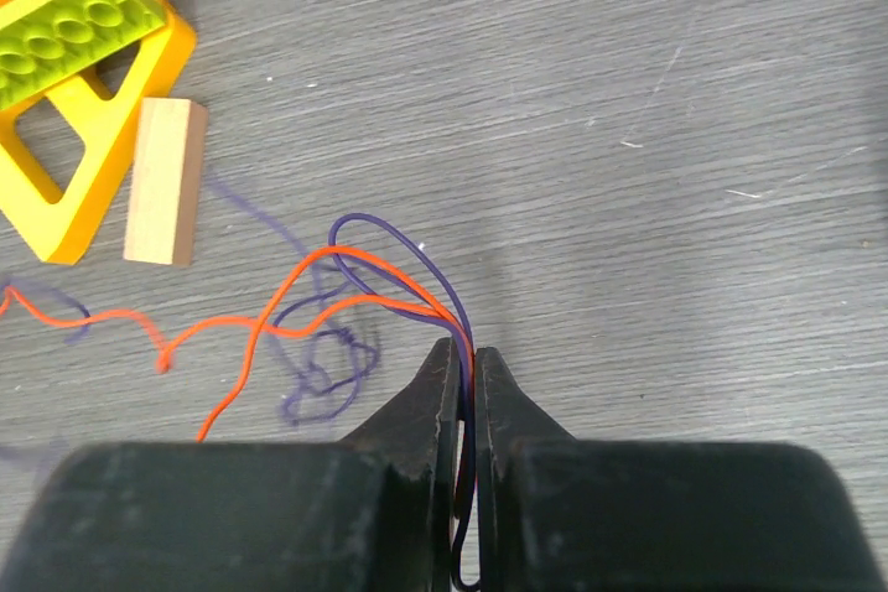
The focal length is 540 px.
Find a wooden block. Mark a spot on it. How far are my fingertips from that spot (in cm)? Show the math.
Where the fingertips would meet: at (467, 357), depth ≈ 14.9 cm
Wooden block: at (175, 118), depth ≈ 24.0 cm
Ahead = object depth - fingertip depth = 24.0 - 14.9 = 9.1 cm
Right of the fingertips ≈ -13.4 cm
Down from the fingertips ≈ -9.8 cm
Straight-line distance = sqrt(ahead^2 + right^2 + down^2) = sqrt(9.1^2 + (-13.4)^2 + (-9.8)^2) = 18.9 cm
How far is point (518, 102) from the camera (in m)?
0.225
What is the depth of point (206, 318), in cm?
24.8
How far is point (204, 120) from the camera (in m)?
0.249
